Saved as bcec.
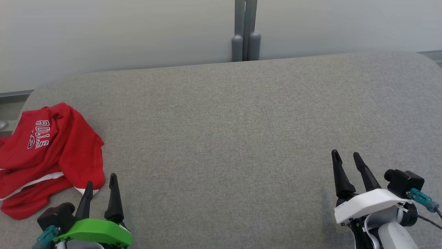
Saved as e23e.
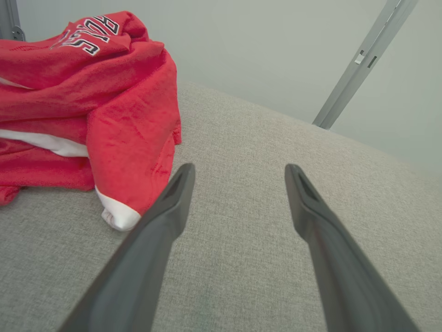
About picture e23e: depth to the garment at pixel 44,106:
0.153 m.
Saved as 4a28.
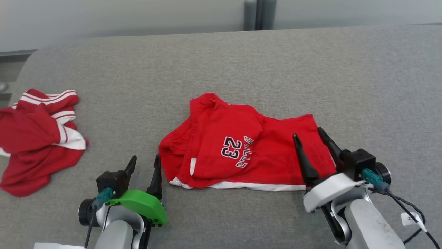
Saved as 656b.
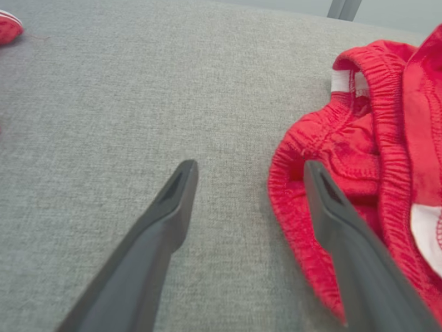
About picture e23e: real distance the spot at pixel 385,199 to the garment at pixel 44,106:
0.389 m.
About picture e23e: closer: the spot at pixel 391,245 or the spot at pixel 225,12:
The spot at pixel 391,245.
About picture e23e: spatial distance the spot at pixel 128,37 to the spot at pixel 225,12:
0.507 m.
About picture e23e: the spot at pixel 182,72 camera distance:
0.696 m.
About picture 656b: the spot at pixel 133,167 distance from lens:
0.149 m.
